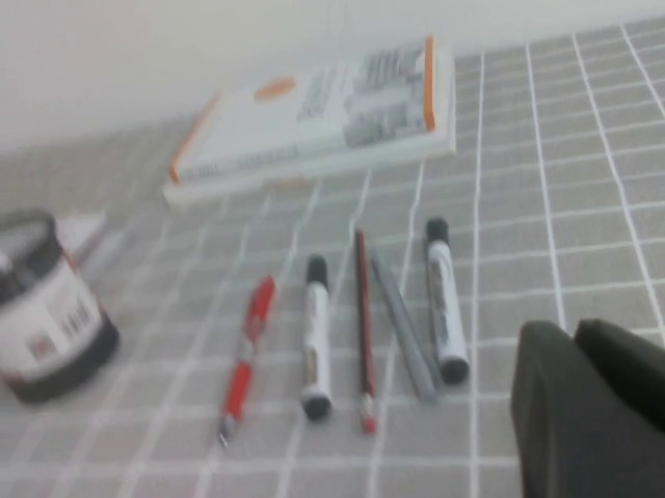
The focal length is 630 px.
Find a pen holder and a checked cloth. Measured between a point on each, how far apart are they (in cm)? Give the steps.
Pen holder: pixel (47, 312), depth: about 41.7 cm
Checked cloth: pixel (582, 229), depth: about 41.4 cm
Gap across the image: about 35.5 cm
Depth gap = 41.7 - 41.4 = 0.3 cm
Distance = sqrt(gap across the image^2 + depth gap^2) = sqrt(35.5^2 + 0.3^2) = 35.5 cm
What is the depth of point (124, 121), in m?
0.891
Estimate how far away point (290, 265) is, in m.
0.484
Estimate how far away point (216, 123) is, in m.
0.683
